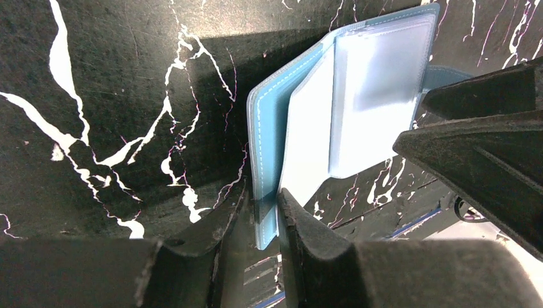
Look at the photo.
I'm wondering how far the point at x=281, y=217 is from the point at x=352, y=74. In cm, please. 8.9
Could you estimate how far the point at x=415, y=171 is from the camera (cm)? 27.9
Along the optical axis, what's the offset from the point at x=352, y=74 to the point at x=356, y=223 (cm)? 12.6
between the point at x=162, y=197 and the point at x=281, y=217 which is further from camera point at x=162, y=197
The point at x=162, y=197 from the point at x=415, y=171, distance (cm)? 24.5
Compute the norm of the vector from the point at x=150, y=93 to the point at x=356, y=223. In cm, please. 23.3
